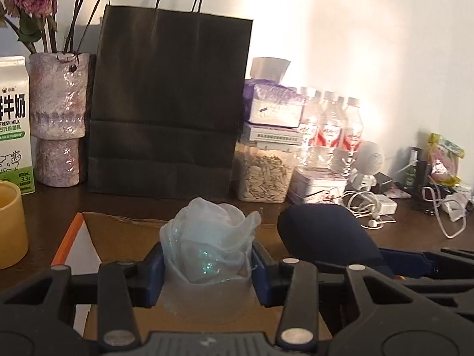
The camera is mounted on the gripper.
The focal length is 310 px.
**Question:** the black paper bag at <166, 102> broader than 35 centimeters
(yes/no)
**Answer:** no

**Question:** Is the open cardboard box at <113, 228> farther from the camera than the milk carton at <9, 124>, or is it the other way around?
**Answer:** milk carton

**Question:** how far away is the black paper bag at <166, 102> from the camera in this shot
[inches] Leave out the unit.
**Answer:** 19.2

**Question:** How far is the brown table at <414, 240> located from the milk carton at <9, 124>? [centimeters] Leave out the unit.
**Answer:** 74.3

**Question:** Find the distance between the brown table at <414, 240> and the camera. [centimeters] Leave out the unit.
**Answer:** 47.7

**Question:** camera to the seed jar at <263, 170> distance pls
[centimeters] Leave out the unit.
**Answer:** 54.4

